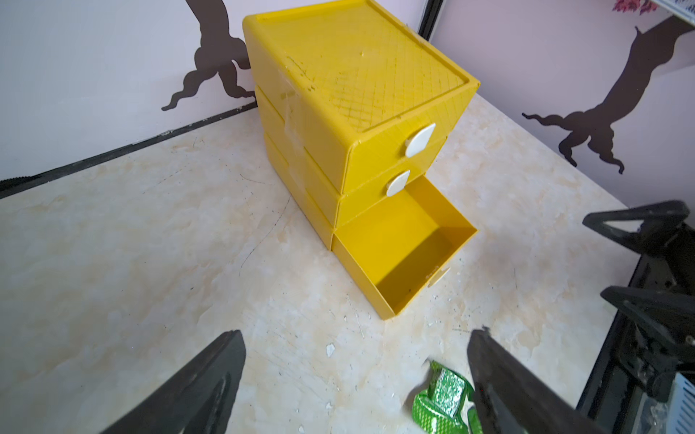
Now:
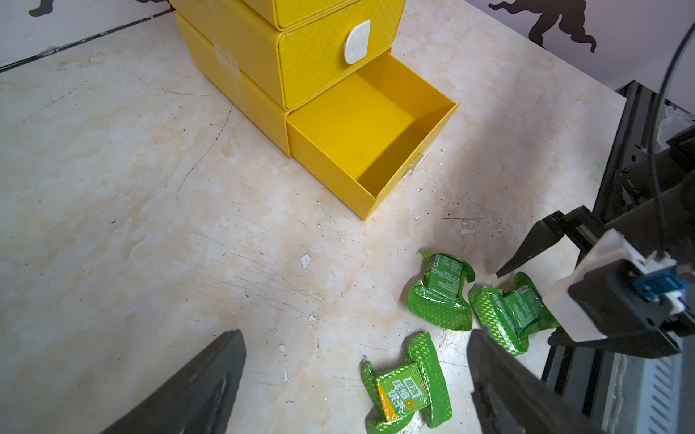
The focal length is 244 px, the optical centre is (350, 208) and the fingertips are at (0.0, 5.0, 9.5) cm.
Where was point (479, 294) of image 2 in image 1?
[477, 416]
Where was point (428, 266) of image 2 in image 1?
[434, 377]
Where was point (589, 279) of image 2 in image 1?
out of view
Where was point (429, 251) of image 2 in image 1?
[437, 361]
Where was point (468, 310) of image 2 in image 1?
[465, 430]
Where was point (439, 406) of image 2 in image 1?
out of view
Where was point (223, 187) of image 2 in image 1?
[274, 269]
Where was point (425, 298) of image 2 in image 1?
[427, 409]
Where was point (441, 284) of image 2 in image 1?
[443, 398]
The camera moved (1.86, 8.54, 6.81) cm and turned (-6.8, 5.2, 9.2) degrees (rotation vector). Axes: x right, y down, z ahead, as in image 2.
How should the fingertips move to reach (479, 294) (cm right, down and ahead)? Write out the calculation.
In image 1: (477, 416)
Lens distortion: small, but non-square pixels can throw off triangulation
Estimated depth ~ 27.0 cm
Right of the camera ~ 14.4 cm
Down from the camera ~ 9.0 cm
Offset = (right, down, depth) - fingertips = (14.4, 9.0, 27.0) - (0.0, 5.0, 9.5) = (14.4, 4.0, 17.5) cm
Between the fingers? no
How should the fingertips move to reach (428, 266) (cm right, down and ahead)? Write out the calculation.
In image 1: (434, 377)
Lens distortion: small, but non-square pixels can throw off triangulation
Estimated depth ~ 27.5 cm
Right of the camera ~ 8.9 cm
Down from the camera ~ 6.2 cm
Offset = (right, down, depth) - fingertips = (8.9, 6.2, 27.5) - (0.0, 5.0, 9.5) = (8.9, 1.2, 18.0) cm
Between the fingers? no
